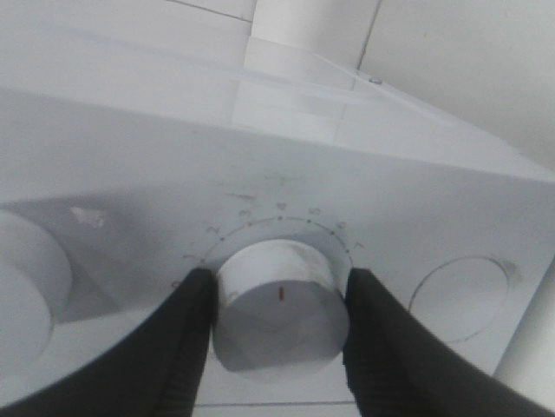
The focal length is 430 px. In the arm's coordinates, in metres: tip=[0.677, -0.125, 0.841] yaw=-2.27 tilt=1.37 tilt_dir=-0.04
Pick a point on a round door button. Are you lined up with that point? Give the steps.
Round door button: at (459, 300)
Going straight down, the gripper lands at: (278, 305)
Offset right in the image ≈ 0.006 m
Offset up in the image ≈ 0.005 m
Image right, in the arm's axes = (cos(yaw), sin(yaw)) = (cos(-2.27), sin(-2.27)) = (-0.644, -0.765)
Image up, in the arm's axes = (-sin(yaw), cos(yaw)) = (0.765, -0.644)
Move = offset right × image right + offset up × image up = 0.006 × (-0.644, -0.765) + 0.005 × (0.765, -0.644) = (0.000, -0.008) m
Target = tip + move = (0.677, -0.125) + (0.000, -0.008) = (0.677, -0.133) m
Length of the move = √(0.000² + (-0.008)²) = 0.008 m
Lined up (within 0.02 m)? 0.008 < 0.02, so yes
